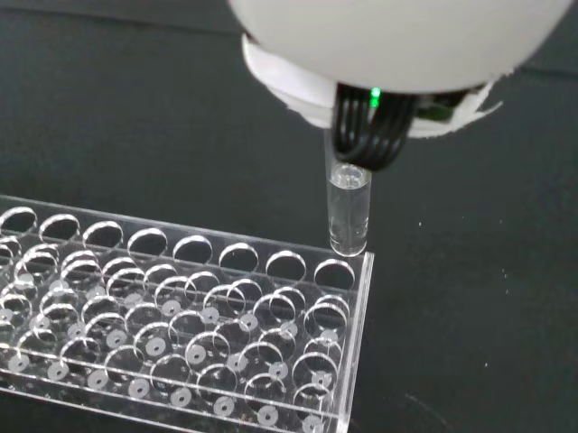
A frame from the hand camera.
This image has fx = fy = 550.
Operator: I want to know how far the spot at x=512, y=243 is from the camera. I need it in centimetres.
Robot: 35.9 centimetres.
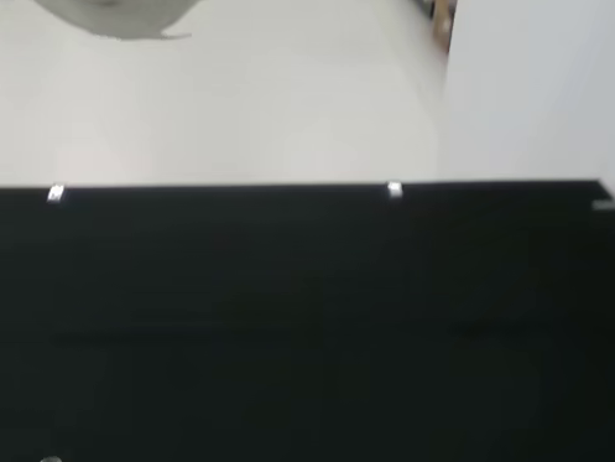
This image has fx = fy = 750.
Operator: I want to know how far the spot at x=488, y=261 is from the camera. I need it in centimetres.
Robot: 99.3 centimetres.
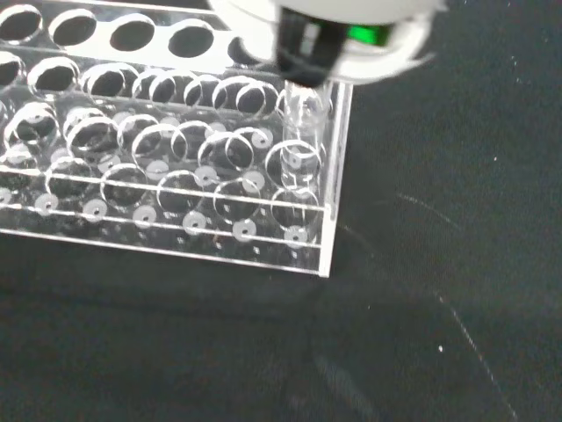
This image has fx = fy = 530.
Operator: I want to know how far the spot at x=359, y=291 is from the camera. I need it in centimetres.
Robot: 23.6 centimetres.
